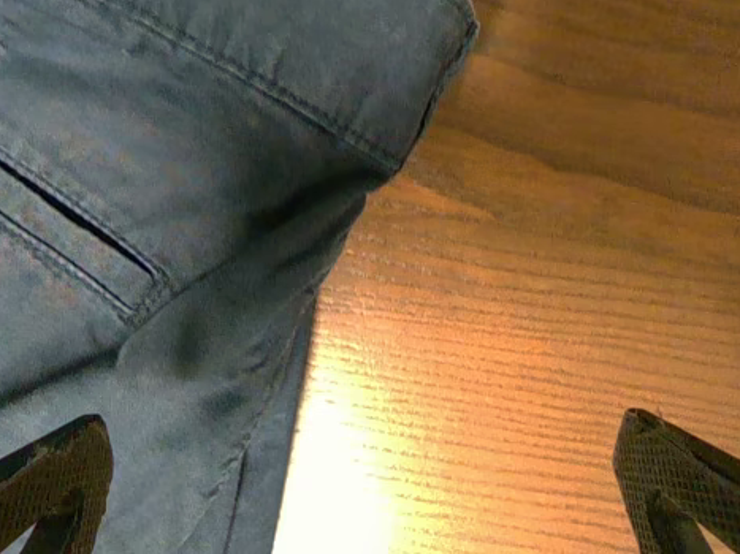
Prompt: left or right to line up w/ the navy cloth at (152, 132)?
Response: left

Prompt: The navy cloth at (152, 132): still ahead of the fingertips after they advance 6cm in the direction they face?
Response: yep

